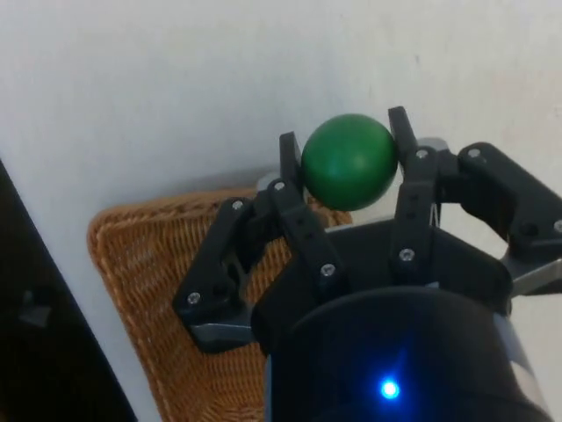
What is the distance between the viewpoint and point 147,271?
432mm

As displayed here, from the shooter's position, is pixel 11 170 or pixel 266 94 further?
pixel 11 170

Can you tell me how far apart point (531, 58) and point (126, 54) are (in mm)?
271

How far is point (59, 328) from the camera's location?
1.971 ft

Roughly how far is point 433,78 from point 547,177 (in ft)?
0.384

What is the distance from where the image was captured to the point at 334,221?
0.371 meters

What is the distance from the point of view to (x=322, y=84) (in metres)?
0.371

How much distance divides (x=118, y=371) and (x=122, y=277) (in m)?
0.182

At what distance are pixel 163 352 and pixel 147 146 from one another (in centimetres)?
17.6

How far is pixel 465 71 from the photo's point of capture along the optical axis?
14.12 inches

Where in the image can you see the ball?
(349, 162)

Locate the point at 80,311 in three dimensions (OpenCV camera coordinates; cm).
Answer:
(-19.5, 8.8, 51.7)

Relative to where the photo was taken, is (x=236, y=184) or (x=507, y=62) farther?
(x=236, y=184)

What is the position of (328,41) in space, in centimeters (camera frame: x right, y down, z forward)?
(3.1, -11.8, 35.6)

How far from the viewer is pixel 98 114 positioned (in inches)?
15.69

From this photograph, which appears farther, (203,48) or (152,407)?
(152,407)

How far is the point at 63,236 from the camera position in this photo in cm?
46.3

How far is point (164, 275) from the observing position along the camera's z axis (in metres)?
0.446
